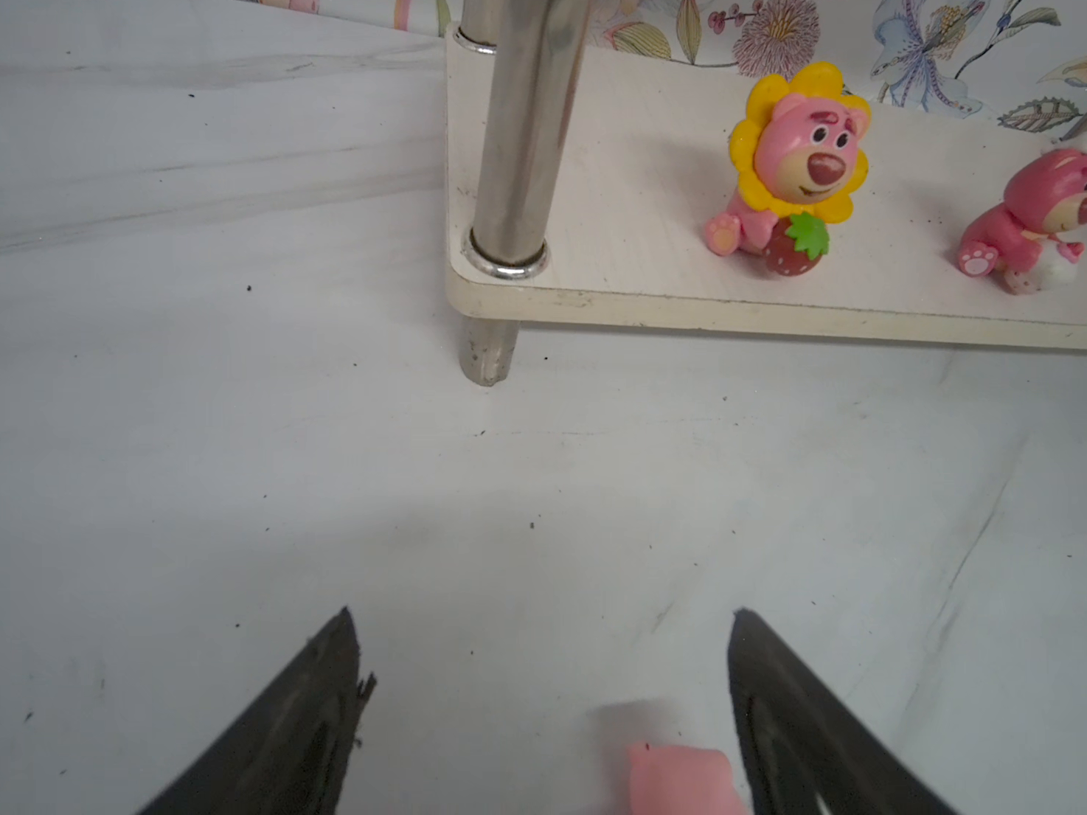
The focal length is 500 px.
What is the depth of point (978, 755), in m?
0.175
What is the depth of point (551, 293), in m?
0.172
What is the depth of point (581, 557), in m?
0.186
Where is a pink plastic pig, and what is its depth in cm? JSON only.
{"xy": [683, 779], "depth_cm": 13.2}
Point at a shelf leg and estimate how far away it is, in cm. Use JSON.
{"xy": [487, 343], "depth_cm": 20.0}
